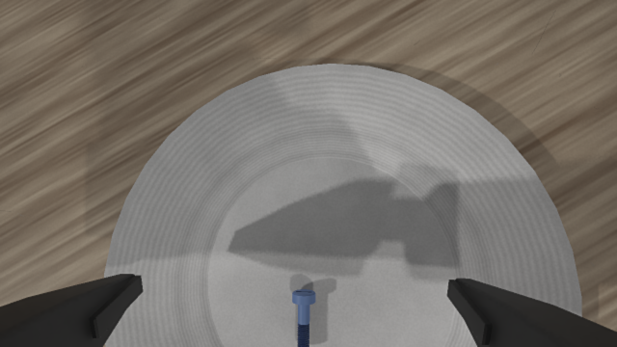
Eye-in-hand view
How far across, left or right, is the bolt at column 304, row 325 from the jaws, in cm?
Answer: 0.3 to the right
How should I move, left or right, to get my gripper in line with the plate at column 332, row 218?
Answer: right
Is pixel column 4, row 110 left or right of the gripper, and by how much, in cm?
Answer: 15.6 to the left
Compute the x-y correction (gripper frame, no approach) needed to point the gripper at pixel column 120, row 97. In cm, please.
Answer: 9.2 to the left / 6.7 up
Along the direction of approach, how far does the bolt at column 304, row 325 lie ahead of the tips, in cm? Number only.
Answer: 0.7
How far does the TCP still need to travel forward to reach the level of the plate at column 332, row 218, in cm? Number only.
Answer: 2.7
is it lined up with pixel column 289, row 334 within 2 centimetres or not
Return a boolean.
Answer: False
